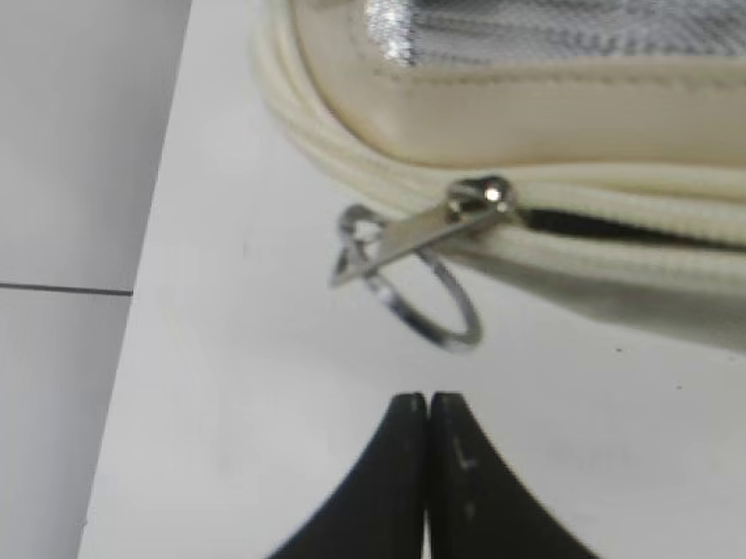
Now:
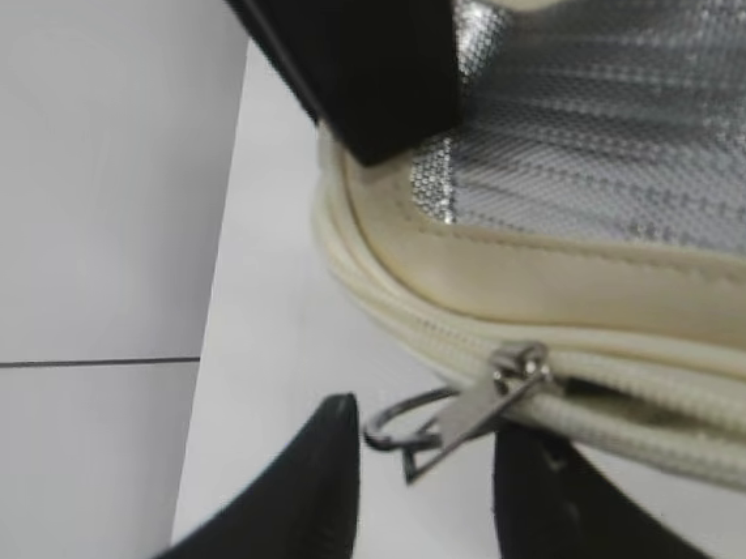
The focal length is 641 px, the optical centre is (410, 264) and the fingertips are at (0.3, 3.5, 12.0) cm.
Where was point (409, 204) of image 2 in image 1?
[364, 41]
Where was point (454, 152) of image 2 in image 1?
out of view
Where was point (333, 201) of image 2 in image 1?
[277, 31]
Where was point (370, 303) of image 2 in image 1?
[315, 144]
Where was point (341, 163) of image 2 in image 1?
out of view
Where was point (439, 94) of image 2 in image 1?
out of view
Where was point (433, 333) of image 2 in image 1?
[384, 175]
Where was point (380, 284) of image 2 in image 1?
[328, 126]
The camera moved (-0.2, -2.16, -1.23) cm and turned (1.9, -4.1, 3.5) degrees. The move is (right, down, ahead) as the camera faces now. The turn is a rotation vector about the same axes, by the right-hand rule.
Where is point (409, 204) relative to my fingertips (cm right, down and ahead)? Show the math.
Match in image 1: (364, 41)
Lens distortion: small
Without the rotation = (364, 41) rotated by (-1.9, 4.1, -3.5) degrees = (397, 67)
Shift in y = 67 - 204 = -137 px
Pixels from centre = 67 - 264 = -197 px
Depth = (focal length * move down - pixels from centre * move ahead) / shift = (641 * (-2.16) - (-197) * (-1.23)) / (-137) = (-1384.56 - 242.31) / (-137) = -1626.87 / (-137) = 11.9 cm
Right of the camera = (x - centre x) * depth / focal length = (409 - 410) * 11.9 / 641 = 0.0 cm
Down from the camera = (y - centre y) * depth / focal length = (204 - 264) * 11.9 / 641 = -1.1 cm
Offset = (right, down, depth) - fingertips = (0.0, -1.1, 11.9) - (0.3, 3.5, 12.0) = (-0.3, -4.6, -0.1) cm
Is that point where the fingertips would close? no
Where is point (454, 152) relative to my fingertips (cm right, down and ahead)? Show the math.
Match in image 1: out of view, so can't triangulate
Depth: about 11.4 cm
Right of the camera = (x - centre x) * depth / focal length = (454 - 410) * 11.4 / 641 = 0.8 cm
Down from the camera = (y - centre y) * depth / focal length = (152 - 264) * 11.4 / 641 = -2.0 cm
Offset = (right, down, depth) - fingertips = (0.8, -2.0, 11.4) - (0.3, 3.5, 12.0) = (0.5, -5.5, -0.6) cm
Is that point where the fingertips would close? no
